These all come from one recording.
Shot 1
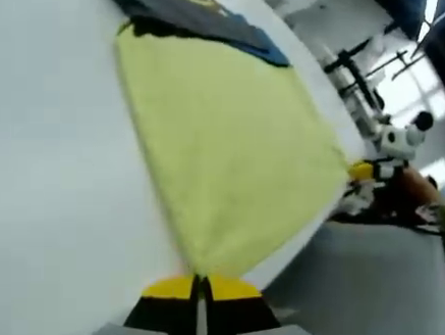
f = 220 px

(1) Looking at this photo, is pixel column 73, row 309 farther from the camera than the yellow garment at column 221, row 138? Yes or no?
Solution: no
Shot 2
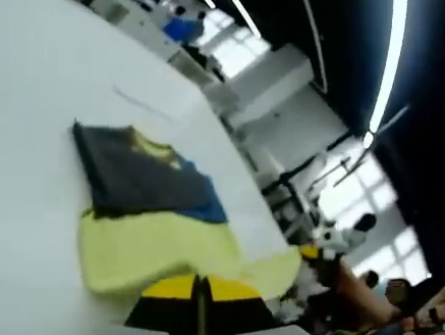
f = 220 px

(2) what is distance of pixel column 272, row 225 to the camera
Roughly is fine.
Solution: 84 cm
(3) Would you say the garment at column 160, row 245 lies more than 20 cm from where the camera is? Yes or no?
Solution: yes
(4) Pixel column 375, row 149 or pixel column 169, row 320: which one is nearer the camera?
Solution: pixel column 169, row 320
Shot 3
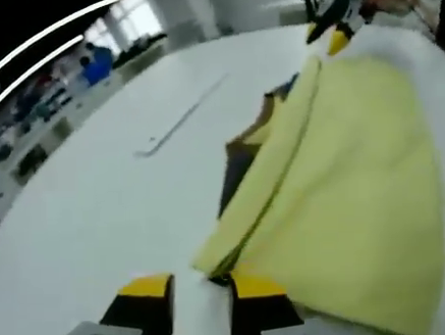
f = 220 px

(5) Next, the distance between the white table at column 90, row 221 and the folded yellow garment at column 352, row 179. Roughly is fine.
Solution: 30 cm
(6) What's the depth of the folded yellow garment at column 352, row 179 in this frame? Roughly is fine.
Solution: 15 cm
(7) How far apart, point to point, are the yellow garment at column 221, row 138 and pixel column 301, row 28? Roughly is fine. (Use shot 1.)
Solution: 491 cm
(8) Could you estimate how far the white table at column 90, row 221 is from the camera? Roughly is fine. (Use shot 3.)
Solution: 24 cm
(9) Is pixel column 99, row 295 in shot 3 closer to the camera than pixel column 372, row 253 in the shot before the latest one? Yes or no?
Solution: yes
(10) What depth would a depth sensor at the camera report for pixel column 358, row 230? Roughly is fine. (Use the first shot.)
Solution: 22 cm
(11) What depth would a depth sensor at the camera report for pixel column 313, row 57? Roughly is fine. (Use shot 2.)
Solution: 398 cm
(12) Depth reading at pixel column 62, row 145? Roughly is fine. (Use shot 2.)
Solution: 23 cm
